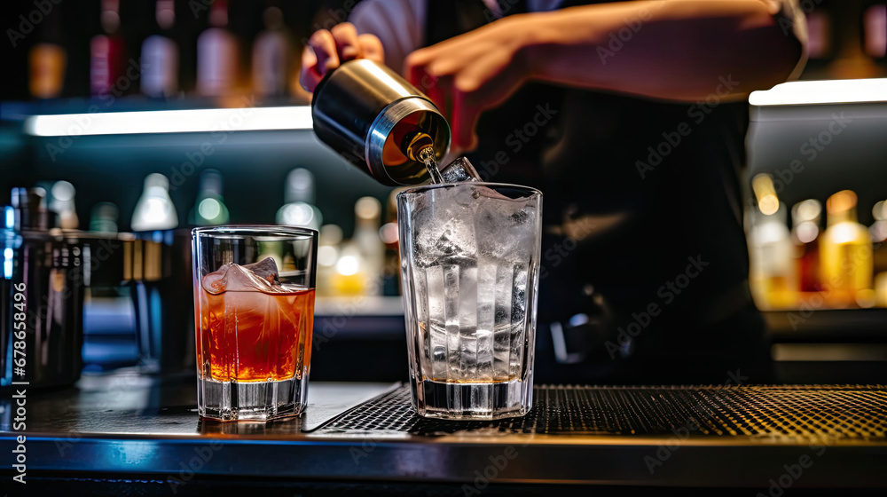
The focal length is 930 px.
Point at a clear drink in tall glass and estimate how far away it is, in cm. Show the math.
Location: (470, 297)
Edge pixels: (470, 182), (472, 418)
Size in pixels = √((472 - 470)² + (418 - 182)²) = 236 px
Physical size ≈ 14.6 cm
Depth = focal length × physical size / size in pixels = 930 × 14.6 / 236 = 57.5 cm
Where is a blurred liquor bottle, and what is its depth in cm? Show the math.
Location: (771, 248)
Edge pixels: (764, 174), (776, 307)
Size in pixels = √((776 - 764)² + (307 - 174)²) = 134 px
Physical size ≈ 23.4 cm
Depth = focal length × physical size / size in pixels = 930 × 23.4 / 134 = 162.4 cm
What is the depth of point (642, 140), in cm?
96.7
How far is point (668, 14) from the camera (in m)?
0.810
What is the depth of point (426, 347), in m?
0.581
